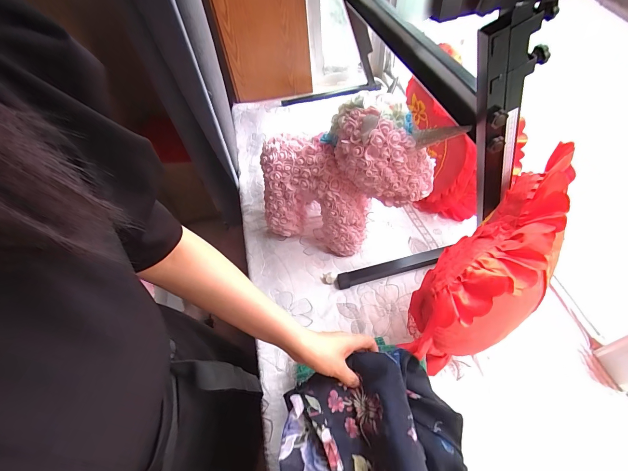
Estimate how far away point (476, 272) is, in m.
0.48
